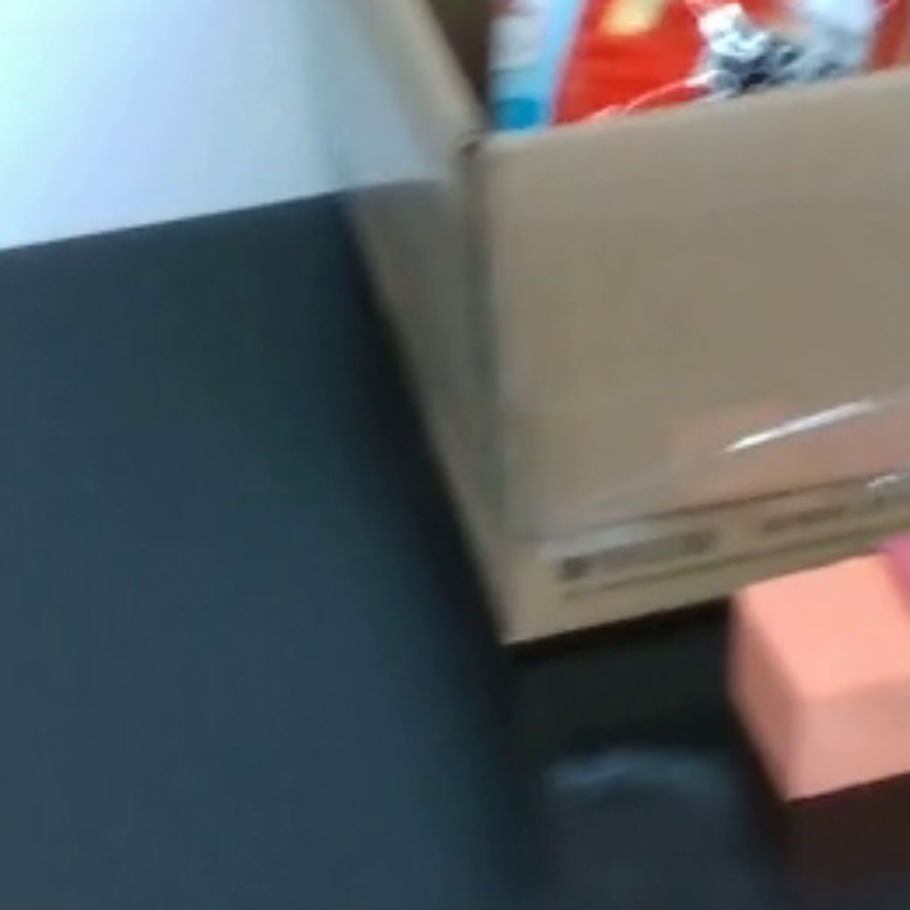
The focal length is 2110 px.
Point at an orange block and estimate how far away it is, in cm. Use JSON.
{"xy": [838, 670], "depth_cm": 47.2}
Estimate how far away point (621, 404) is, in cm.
47.4
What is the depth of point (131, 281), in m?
0.652
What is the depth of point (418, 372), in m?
0.588
